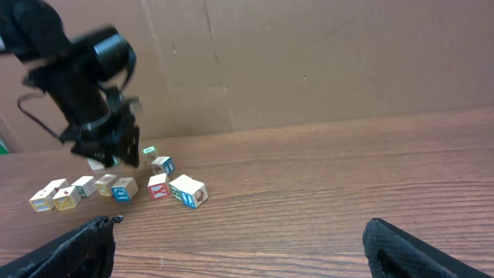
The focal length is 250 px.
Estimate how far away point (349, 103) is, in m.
0.580
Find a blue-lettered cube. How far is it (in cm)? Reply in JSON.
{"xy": [162, 165], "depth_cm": 49.7}
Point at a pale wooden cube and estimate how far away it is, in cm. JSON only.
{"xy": [67, 196], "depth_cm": 45.4}
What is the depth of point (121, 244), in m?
0.357
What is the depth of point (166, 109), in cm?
66.6
